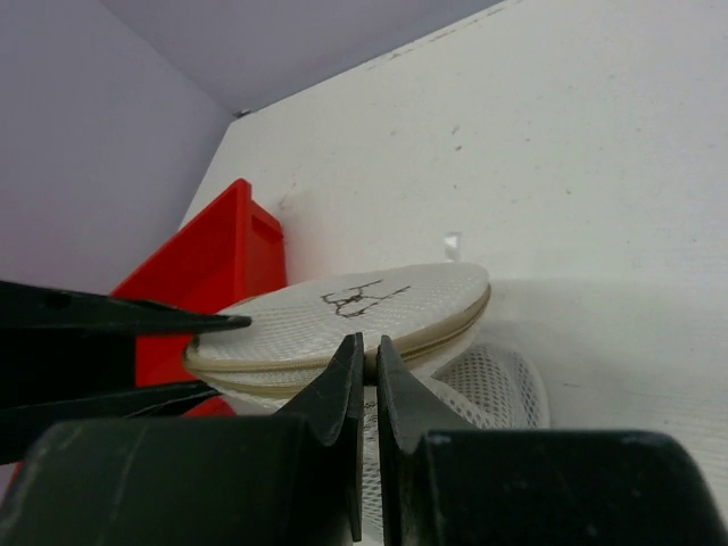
Input: Find the distance between the bag at pixel [341, 313] and the surface at [224, 88]. (in inches) Tell me briefly.
Output: 31.6 inches
Input: Say the depth of the surface at [171, 122]. (in inches) Tell me briefly.
Output: It's about 32.9 inches away.
Input: Using depth, how far is the surface at [332, 223] from the surface at [171, 122] (inches)? Tell me briefly.
Output: The distance is about 20.5 inches.
Input: How far do you reckon the surface at [47, 189] is from the surface at [107, 444] (inches)? Tell me briefly.
Output: The distance is about 32.6 inches.
Input: From the viewpoint of this shot, is the bag at pixel [341, 313] under 3.8 inches away?
Output: no
Input: Checking: how far is the surface at [645, 158] from my camera right now (inches)? Tell me briefly.
Output: 12.3 inches from the camera.
Input: From the camera's viewpoint, is the surface at [224, 88] closer in than the surface at [414, 69]?
Output: no
Input: From where the camera stands, is the surface at [332, 223] or the surface at [107, 444] closer? Tell me briefly.
Output: The surface at [107, 444] sits closer.
